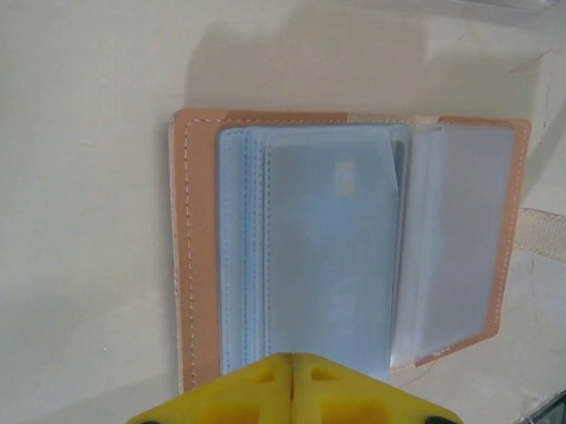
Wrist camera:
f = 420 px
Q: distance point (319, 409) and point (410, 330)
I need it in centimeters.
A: It's about 11.0cm.
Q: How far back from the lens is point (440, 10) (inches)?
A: The camera is 6.0in from point (440, 10).
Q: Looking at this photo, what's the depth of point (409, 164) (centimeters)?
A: Around 14.8cm.
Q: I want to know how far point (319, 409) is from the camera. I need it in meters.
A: 0.068m, roughly.
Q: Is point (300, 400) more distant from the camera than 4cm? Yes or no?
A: Yes.
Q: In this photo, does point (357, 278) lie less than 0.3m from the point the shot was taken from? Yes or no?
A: Yes.
